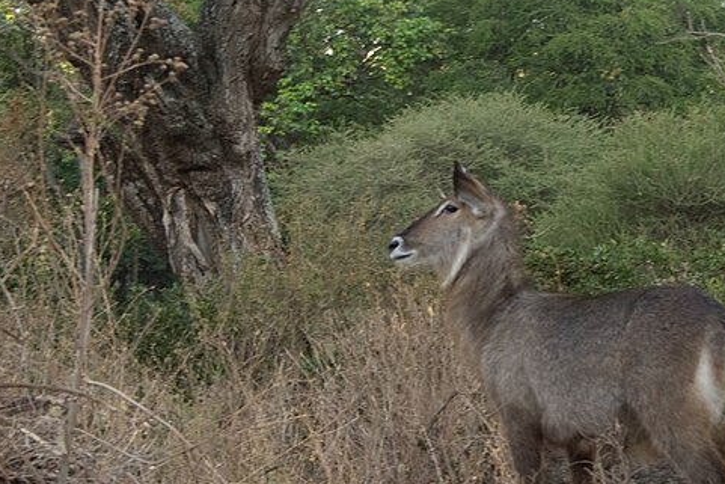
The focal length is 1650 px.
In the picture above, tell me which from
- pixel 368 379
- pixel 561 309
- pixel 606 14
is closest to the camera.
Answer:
pixel 561 309

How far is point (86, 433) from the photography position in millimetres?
5322

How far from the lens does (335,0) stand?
30.0 meters

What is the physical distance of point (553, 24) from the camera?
30345mm

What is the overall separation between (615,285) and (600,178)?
920 cm

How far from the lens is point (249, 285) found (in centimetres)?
1277

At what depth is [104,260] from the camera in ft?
56.0

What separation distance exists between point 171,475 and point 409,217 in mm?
15173

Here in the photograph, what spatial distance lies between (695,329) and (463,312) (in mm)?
1441

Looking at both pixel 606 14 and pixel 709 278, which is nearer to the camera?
pixel 709 278

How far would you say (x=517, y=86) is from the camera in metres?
30.5

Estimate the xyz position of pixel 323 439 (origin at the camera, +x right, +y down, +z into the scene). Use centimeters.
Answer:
(-23, 114, 956)

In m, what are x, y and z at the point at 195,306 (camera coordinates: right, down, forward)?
(-1.27, 0.49, 12.54)

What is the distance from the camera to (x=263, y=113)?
1159 inches

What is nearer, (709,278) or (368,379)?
(368,379)

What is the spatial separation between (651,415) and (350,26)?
24102 millimetres

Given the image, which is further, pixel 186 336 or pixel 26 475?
pixel 186 336

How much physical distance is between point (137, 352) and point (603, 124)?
17.0 metres

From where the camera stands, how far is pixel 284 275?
504 inches

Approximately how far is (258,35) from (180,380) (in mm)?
3886

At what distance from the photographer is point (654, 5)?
29.8m

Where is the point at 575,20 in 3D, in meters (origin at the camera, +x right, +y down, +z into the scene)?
(3.85, -4.01, 29.98)

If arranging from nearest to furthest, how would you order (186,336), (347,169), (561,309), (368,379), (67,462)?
(67,462)
(561,309)
(368,379)
(186,336)
(347,169)
